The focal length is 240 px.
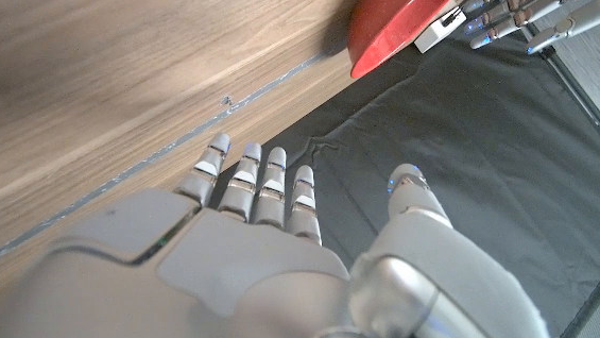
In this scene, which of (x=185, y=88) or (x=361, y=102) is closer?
(x=185, y=88)

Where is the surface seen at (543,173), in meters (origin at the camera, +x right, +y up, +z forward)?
(0.692, -0.013, 0.706)

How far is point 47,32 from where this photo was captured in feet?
0.35

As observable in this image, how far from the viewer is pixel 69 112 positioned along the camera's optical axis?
0.15 meters

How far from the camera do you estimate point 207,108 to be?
0.26 m

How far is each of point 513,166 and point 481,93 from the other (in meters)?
0.22

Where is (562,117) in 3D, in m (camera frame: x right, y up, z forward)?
(0.796, 0.144, 0.759)

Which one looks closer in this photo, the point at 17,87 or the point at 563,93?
the point at 17,87

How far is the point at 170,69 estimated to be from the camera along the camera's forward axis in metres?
0.17

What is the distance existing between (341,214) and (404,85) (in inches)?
15.51

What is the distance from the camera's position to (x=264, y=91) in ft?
1.06

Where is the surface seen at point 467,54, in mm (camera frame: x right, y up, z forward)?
(517, 326, 761)

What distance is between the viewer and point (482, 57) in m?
0.77

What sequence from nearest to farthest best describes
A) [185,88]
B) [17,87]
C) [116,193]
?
1. [17,87]
2. [185,88]
3. [116,193]

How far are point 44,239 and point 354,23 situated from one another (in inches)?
16.64

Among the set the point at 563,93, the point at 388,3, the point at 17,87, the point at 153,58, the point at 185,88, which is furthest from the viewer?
the point at 563,93

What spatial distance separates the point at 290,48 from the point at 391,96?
1.603 feet

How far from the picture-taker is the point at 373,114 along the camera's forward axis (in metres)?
0.65

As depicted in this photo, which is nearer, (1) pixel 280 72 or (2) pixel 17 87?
(2) pixel 17 87

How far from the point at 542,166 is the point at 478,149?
0.652ft

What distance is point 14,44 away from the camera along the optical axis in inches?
3.96

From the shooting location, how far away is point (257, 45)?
0.22m

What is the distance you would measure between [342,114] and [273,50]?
407 mm
